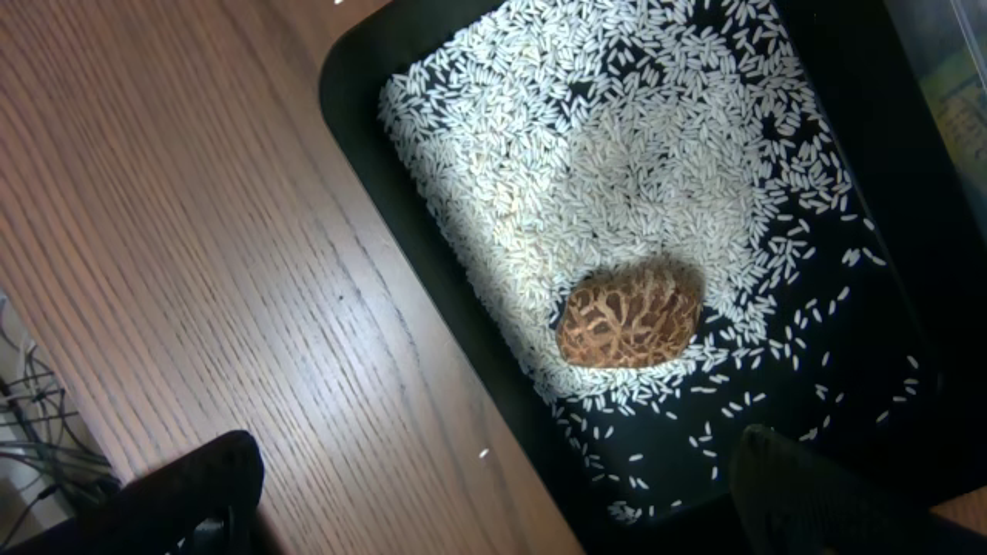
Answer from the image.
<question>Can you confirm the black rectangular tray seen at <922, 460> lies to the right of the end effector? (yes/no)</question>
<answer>Yes.</answer>
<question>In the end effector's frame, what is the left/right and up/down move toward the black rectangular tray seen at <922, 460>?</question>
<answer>Move 0.192 m to the right and 0.099 m down.</answer>
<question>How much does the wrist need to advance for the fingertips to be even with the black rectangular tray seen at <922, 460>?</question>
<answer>Something like 0.094 m.</answer>
